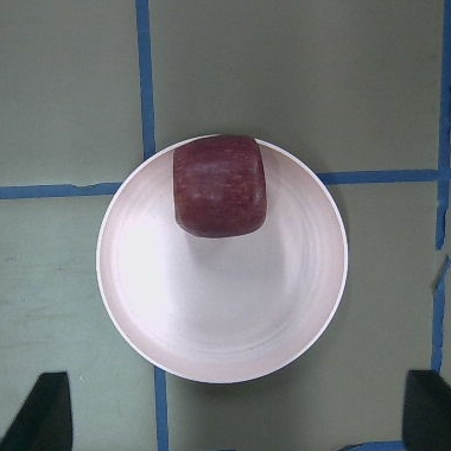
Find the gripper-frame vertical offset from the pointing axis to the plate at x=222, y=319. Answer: down: 3.2 in
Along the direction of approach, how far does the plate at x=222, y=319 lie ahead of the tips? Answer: 11.6 in
